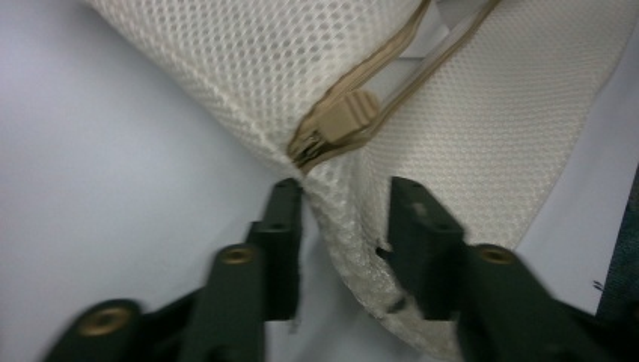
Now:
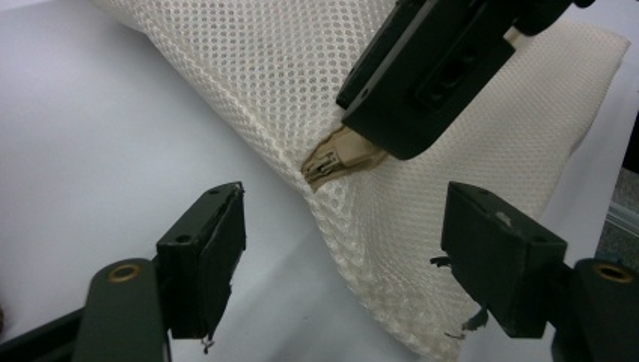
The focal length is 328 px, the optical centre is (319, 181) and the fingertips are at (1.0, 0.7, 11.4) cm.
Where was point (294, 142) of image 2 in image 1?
[274, 122]
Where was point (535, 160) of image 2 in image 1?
[555, 108]
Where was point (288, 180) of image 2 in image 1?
[273, 167]
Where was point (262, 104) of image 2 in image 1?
[234, 80]
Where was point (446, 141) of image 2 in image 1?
[454, 96]
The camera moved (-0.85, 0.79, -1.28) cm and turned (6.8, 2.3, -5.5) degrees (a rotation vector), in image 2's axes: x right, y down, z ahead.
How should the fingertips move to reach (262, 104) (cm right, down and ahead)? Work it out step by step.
In image 1: (234, 80)
Lens distortion: small
Without the rotation = (234, 80) rotated by (-6.8, -2.3, 5.5) degrees = (231, 112)
Disparity in x = 231 - 262 = -31 px
Pixels from centre = 231 - 319 = -88 px
Depth = (focal length × move right - pixels from centre × move ahead) / disparity = (328 × (-0.85) - (-88) × (-1.28)) / (-31) = (-278.8 - 112.64) / (-31) = -391.44 / (-31) = 12.6 cm
Right of the camera = (x - centre x) × depth / focal length = (262 - 319) × 12.6 / 328 = -2.2 cm
Down from the camera = (y - centre y) × depth / focal length = (104 - 181) × 12.6 / 328 = -3.0 cm
Offset = (right, down, depth) - fingertips = (-2.2, -3.0, 12.6) - (1.0, 0.7, 11.4) = (-3.2, -3.7, 1.2) cm
Between the fingers? no
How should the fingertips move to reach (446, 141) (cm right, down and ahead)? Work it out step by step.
In image 1: (454, 96)
Lens distortion: small
Without the rotation = (454, 96) rotated by (-6.8, -2.3, 5.5) degrees = (442, 150)
Disparity in y = 150 - 141 = 9 px, too small to triangulate
Estimated depth ≈ 16.9 cm
Right of the camera = (x - centre x) × depth / focal length = (446 - 319) × 16.9 / 328 = 6.5 cm
Down from the camera = (y - centre y) × depth / focal length = (141 - 181) × 16.9 / 328 = -2.1 cm
Offset = (right, down, depth) - fingertips = (6.5, -2.1, 16.9) - (1.0, 0.7, 11.4) = (5.5, -2.8, 5.5) cm
Between the fingers? no
